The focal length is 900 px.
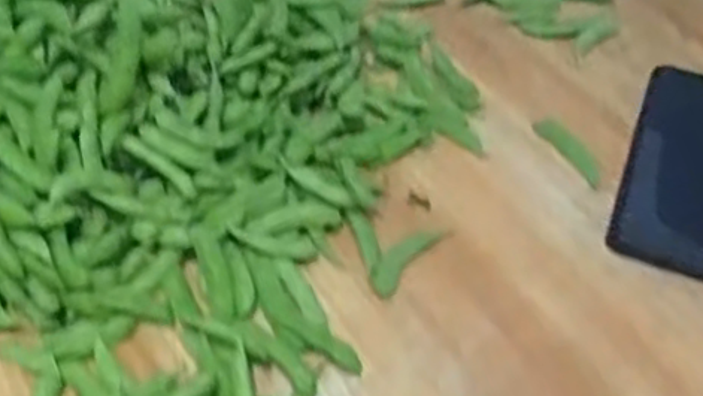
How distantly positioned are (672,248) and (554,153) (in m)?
0.09

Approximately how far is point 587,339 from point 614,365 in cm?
1.6

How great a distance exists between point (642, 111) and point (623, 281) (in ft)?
0.44

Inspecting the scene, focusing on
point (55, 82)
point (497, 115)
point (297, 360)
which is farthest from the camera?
point (497, 115)

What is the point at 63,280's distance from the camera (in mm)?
418

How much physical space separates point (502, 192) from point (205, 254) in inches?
6.75

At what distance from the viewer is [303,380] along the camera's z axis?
1.314 feet

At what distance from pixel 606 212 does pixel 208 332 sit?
222mm

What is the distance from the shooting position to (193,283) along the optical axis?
0.45m

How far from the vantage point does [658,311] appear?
0.45 m

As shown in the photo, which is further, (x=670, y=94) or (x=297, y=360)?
(x=670, y=94)

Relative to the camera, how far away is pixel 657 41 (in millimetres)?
623

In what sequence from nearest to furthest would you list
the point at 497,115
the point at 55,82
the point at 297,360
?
the point at 297,360 → the point at 55,82 → the point at 497,115

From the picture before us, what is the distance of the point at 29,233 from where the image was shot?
0.42 metres

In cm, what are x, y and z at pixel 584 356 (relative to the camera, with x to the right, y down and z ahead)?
(10.3, 7.2, 43.0)

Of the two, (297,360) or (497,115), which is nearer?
(297,360)

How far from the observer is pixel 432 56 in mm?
566

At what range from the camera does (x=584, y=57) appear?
1.993 feet

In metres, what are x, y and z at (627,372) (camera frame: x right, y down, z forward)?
(0.121, 0.078, 0.426)

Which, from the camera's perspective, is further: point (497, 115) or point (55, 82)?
point (497, 115)

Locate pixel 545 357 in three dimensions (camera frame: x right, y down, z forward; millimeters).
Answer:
(86, 73, 430)

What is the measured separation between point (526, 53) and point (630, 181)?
0.432ft

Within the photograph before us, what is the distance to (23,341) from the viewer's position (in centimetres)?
41.1
